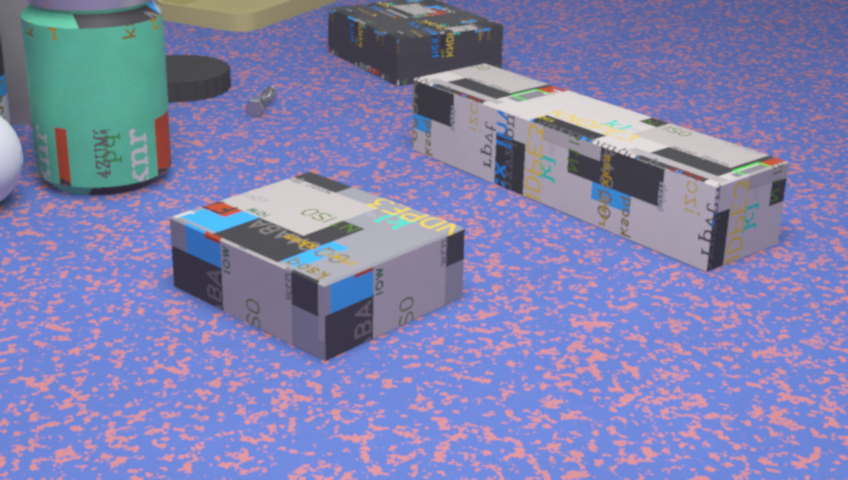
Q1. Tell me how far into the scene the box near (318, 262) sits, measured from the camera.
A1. 432 millimeters

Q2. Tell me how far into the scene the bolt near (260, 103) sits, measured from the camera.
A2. 668 millimeters

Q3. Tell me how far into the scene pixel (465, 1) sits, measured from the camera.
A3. 935 millimeters

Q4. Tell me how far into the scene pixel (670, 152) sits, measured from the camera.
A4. 520 millimeters

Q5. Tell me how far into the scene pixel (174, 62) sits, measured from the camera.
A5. 725 millimeters

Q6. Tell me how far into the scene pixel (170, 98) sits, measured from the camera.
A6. 691 millimeters

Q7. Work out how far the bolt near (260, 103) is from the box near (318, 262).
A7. 254 millimeters

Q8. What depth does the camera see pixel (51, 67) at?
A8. 538 millimeters

